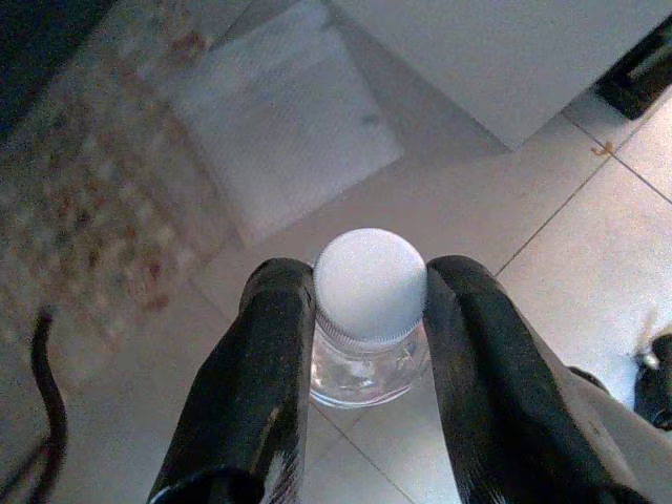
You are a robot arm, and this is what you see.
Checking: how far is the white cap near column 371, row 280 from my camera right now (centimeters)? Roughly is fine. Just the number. 9
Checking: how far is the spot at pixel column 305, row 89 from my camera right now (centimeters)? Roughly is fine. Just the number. 68
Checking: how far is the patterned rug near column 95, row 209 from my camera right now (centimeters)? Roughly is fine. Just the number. 74
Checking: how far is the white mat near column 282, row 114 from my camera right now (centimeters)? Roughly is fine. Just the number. 68
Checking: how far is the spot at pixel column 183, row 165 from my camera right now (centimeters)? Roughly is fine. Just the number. 71
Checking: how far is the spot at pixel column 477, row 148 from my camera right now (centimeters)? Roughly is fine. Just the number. 64
